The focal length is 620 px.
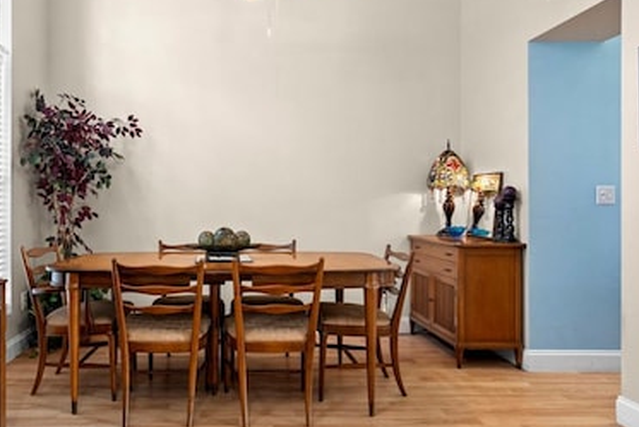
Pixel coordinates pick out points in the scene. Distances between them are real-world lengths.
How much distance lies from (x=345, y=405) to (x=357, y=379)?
50cm

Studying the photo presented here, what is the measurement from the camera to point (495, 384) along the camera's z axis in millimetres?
3968

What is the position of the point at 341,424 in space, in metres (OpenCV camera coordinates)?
(0.10, 1.05, 3.14)

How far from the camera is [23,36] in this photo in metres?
4.32

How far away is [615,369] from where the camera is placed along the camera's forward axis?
14.5 feet

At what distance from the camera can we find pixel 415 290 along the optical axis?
530 cm

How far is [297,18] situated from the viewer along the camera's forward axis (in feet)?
17.2

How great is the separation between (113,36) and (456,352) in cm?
363

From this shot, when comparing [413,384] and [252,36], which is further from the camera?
[252,36]

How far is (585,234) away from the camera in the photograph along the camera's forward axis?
4.36m

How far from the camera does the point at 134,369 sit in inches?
145

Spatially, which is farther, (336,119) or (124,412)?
(336,119)

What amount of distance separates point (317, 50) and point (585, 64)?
203 centimetres

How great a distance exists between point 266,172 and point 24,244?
6.63ft

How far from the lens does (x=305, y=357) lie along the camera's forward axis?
10.3ft

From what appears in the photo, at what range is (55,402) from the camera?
10.7ft

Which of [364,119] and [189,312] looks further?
[364,119]

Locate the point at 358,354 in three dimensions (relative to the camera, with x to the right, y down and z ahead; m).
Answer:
(0.28, 1.04, 4.70)

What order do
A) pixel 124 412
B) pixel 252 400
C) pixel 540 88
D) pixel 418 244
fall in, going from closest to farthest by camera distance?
pixel 124 412, pixel 252 400, pixel 540 88, pixel 418 244

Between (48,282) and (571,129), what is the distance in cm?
345

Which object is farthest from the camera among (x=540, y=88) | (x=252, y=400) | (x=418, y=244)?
(x=418, y=244)

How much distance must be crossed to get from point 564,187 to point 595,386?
49.2 inches

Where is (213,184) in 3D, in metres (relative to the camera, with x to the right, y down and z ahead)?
(-0.90, -0.25, 5.17)
